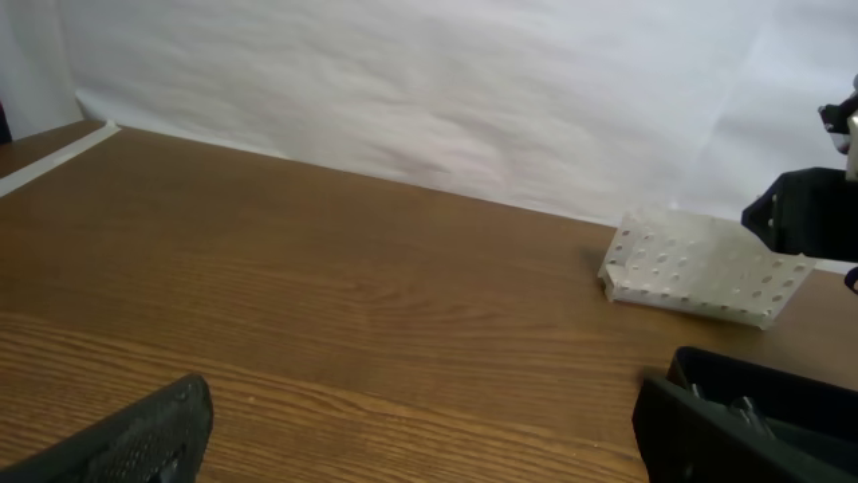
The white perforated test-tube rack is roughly 10.2 cm across.
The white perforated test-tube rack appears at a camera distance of 44.0 cm.
